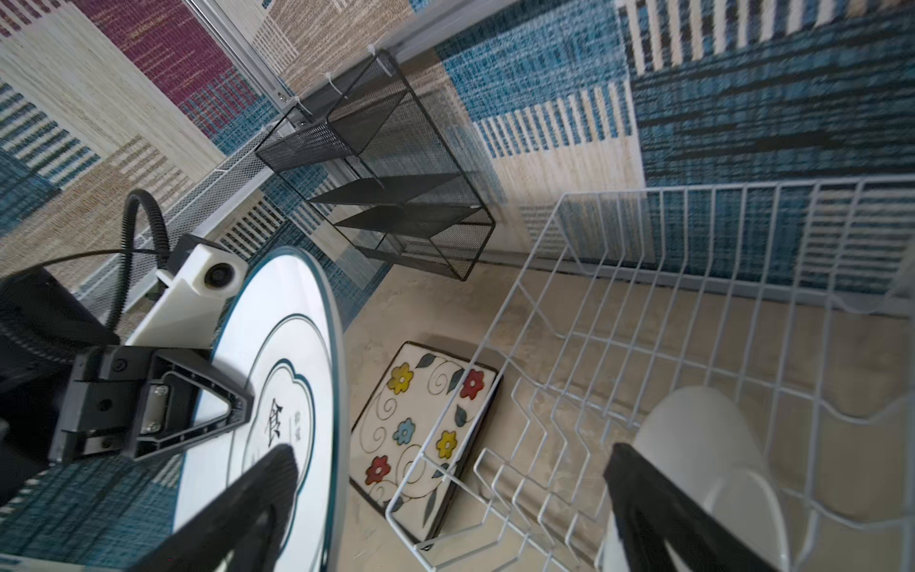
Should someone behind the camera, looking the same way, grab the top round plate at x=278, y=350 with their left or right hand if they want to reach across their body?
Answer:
right
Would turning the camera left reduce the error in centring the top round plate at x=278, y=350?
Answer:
yes
